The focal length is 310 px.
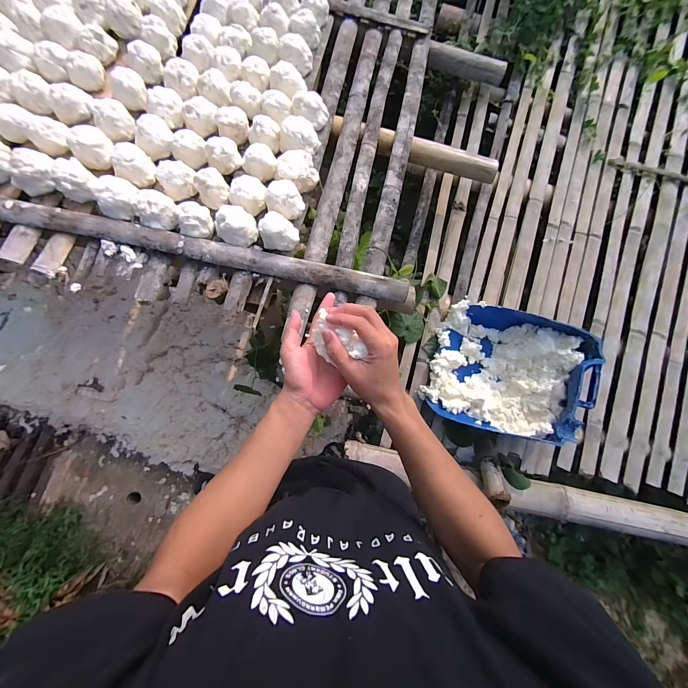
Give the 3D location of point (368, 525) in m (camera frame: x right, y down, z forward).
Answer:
(0.027, 0.198, 0.342)

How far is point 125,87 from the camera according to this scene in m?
0.647

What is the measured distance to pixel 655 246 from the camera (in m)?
0.869

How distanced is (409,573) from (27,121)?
0.971m

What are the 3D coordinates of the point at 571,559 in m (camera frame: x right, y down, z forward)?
(0.887, 0.840, 1.219)

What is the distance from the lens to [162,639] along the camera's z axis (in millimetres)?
209

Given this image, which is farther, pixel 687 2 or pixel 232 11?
pixel 687 2

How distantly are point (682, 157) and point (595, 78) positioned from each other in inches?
13.51

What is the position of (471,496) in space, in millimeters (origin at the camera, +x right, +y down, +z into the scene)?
(155, 185, 379)

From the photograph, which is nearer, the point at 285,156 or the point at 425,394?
the point at 285,156

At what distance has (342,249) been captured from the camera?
658mm

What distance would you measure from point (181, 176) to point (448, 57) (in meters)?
0.800

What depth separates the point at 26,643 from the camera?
22.3 centimetres

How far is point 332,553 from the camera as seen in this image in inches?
11.67

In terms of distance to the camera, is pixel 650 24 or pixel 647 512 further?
pixel 650 24

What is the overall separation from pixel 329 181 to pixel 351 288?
26.6 cm

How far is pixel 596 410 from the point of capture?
803 mm

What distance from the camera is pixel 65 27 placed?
2.240 feet

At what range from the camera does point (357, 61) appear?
0.813m

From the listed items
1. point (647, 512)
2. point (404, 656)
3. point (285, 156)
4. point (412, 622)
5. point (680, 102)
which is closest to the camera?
point (404, 656)

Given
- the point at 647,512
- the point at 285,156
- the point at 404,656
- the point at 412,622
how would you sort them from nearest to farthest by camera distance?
the point at 404,656, the point at 412,622, the point at 285,156, the point at 647,512

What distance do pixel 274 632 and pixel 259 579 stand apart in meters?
0.041

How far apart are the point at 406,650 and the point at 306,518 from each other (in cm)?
14.4
